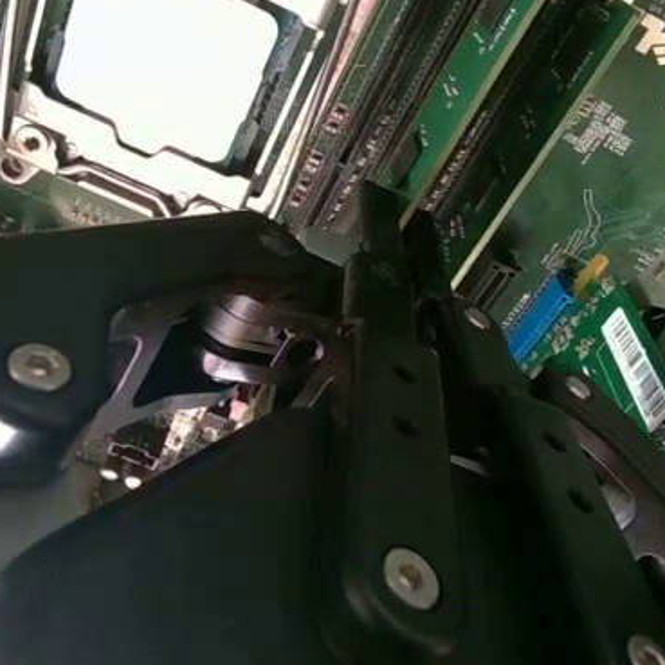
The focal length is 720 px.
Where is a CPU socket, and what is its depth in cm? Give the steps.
Location: (188, 8)
Edge pixels: (9, 4), (351, 56)
Span in pixels = √((351 − 9)² + (56 − 4)²) = 346 px
Actual span ≈ 7.8 cm
Depth = focal length × actual span ÷ span in pixels = 720 × 7.8 ÷ 346 = 16.2 cm
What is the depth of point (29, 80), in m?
0.166
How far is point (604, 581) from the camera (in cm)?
7.4
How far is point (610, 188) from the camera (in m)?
0.177
